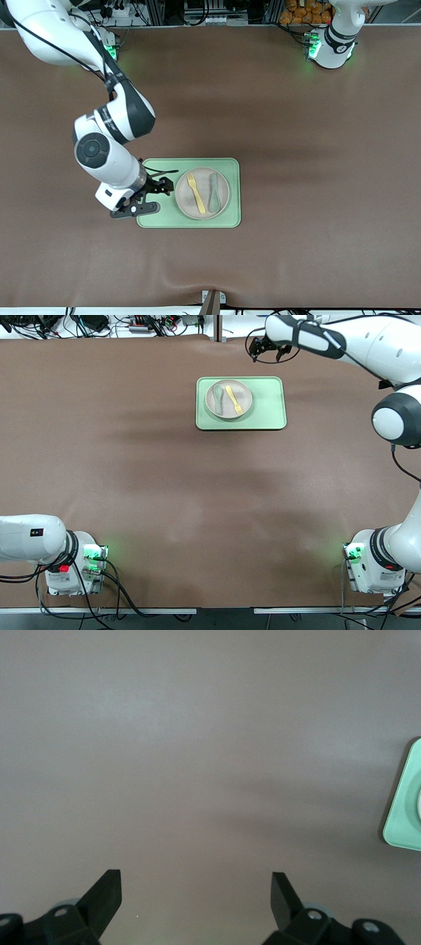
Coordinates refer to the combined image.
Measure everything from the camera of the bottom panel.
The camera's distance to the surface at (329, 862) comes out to 63.4 centimeters.
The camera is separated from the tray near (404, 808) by 60.0 centimeters.
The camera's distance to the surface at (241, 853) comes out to 63.1 centimeters.
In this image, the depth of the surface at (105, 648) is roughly 55.2 centimeters.
